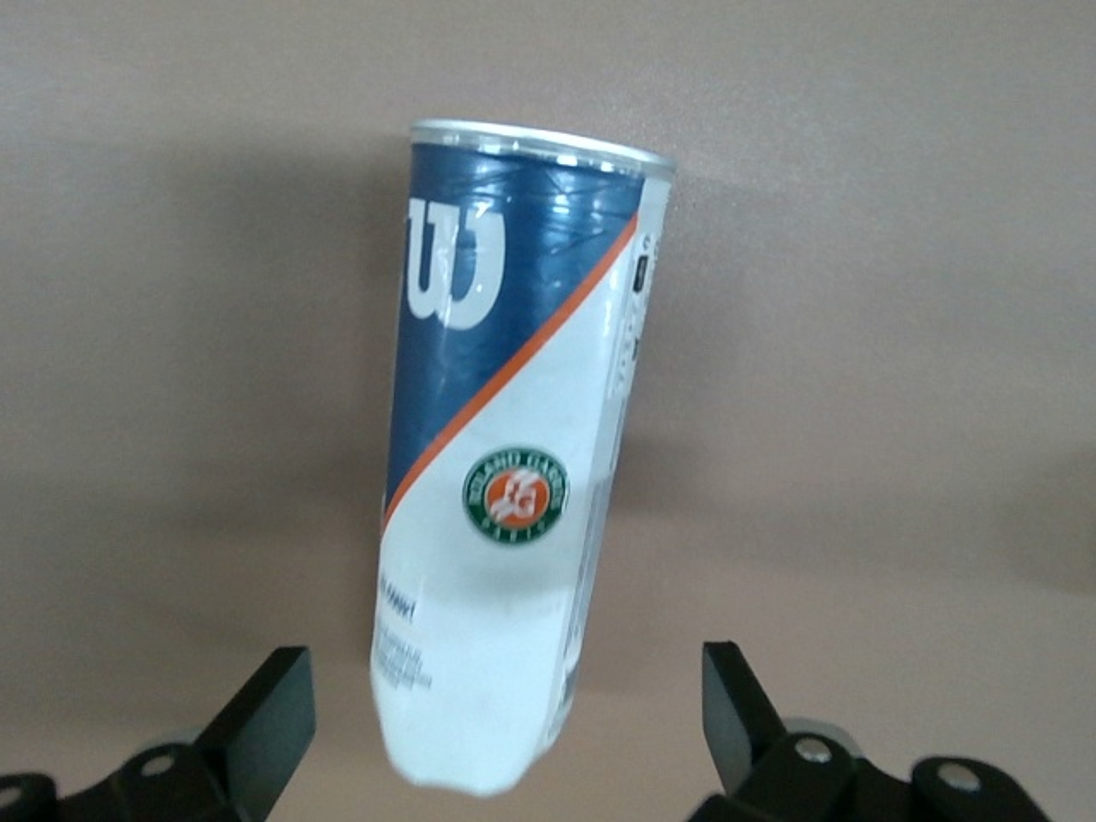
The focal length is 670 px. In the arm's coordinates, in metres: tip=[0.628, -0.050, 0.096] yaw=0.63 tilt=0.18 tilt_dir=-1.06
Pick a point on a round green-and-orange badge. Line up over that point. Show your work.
Round green-and-orange badge: pixel (516, 495)
Going straight down, the gripper lands at: (516, 586)
Gap right in the image ≈ 0.001 m
Gap up in the image ≈ 0.028 m
Image right, in the arm's axes = (cos(yaw), sin(yaw)) = (cos(0.63), sin(0.63)) = (0.808, 0.589)
Image up, in the arm's axes = (-sin(yaw), cos(yaw)) = (-0.589, 0.808)
Move = gap right × image right + gap up × image up = 0.001 × (0.808, 0.589) + 0.028 × (-0.589, 0.808) = (-0.016, 0.023) m
Goal = tip + move = (0.628, -0.050) + (-0.016, 0.023) = (0.612, -0.027) m
Distance to move = √((-0.016)² + 0.023²) = 0.028 m
Lined up to begin with (within 0.02 m)? 0.028 ≥ 0.02, so no
